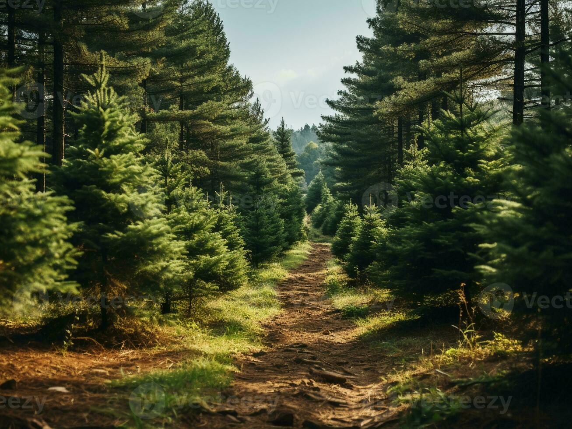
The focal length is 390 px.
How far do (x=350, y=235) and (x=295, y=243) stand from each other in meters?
15.1

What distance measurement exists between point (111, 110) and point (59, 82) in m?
6.32

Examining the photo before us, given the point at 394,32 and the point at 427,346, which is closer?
the point at 427,346

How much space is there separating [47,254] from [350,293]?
12125 mm

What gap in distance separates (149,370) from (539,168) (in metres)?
6.00

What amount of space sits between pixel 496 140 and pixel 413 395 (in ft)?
20.0

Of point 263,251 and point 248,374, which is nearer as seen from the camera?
point 248,374

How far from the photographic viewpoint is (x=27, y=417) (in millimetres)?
3900

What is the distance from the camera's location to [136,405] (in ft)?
14.9

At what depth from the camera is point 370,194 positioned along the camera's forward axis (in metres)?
31.2

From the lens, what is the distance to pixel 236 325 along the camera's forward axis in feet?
32.7

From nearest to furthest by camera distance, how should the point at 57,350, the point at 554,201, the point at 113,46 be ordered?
1. the point at 554,201
2. the point at 57,350
3. the point at 113,46

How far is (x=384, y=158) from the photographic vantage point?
29.9m

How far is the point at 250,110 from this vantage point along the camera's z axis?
39549 mm

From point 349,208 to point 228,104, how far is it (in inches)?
391

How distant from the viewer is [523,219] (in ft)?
14.5

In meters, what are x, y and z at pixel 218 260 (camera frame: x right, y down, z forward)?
(-1.82, 1.23, 10.41)

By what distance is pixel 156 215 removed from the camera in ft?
25.4

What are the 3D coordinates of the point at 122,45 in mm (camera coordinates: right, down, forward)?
(-6323, -6557, 15107)

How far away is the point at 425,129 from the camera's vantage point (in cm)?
977

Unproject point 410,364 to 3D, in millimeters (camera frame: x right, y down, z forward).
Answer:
(2182, 2637, 6735)

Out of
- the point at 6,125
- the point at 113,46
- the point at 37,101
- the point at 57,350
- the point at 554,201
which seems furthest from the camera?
the point at 37,101

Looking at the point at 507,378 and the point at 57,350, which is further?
the point at 57,350
